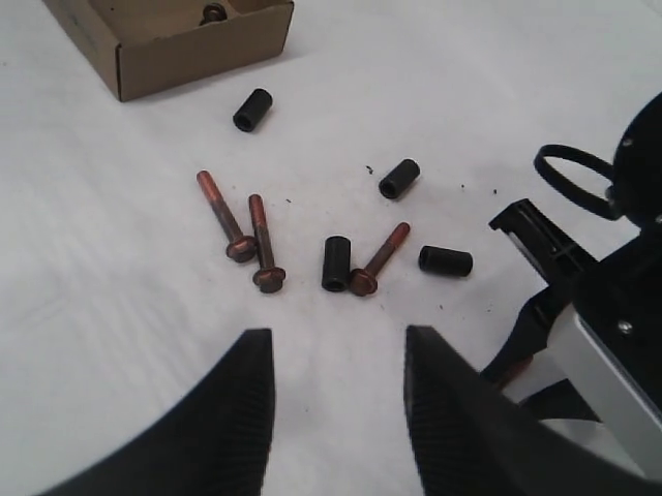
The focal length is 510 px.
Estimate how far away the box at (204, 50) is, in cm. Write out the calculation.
Real span ≈ 15.6 cm
Edge pixels: (80, 50), (281, 50)
Span in the image = 281 - 80 = 201 px
Distance from the camera = focal length · real span / span in the image = 510 · 15.6 / 201 = 39.6 cm
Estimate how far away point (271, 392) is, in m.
0.112
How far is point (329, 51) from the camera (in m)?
0.473
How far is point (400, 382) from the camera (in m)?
0.306
